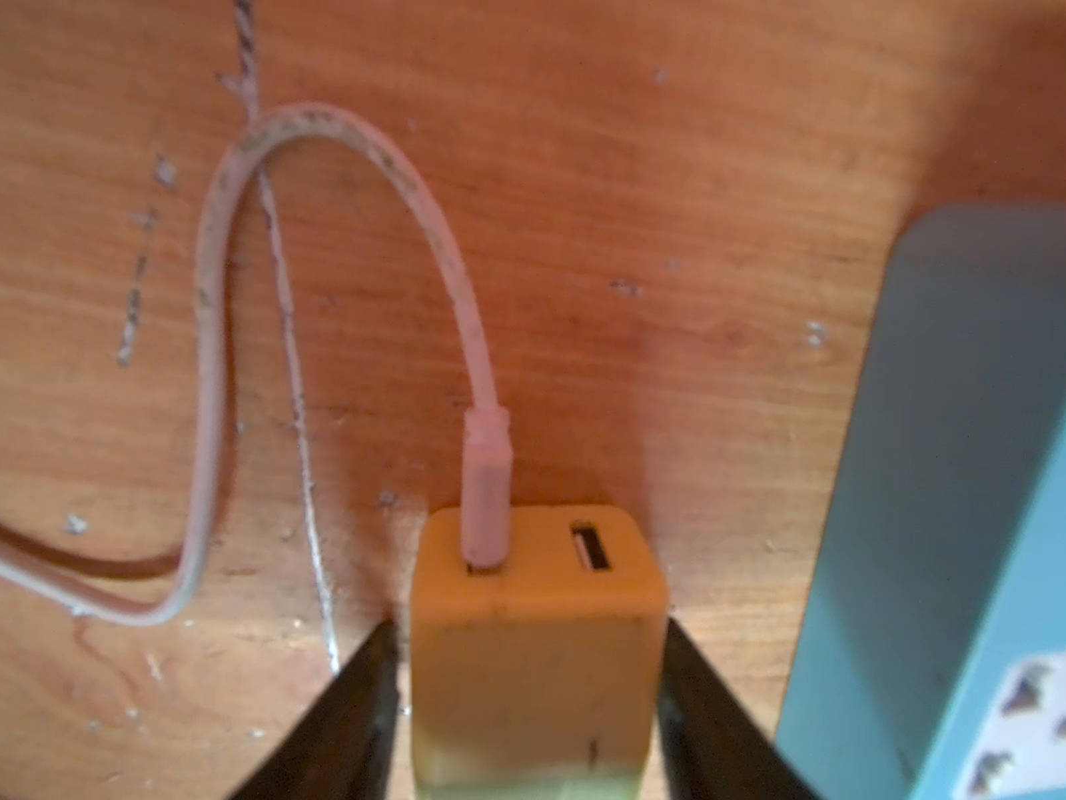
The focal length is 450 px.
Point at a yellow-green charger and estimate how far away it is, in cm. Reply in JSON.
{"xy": [534, 687], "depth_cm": 6.9}
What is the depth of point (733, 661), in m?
0.107
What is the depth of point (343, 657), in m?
0.096
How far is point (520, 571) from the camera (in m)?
0.072
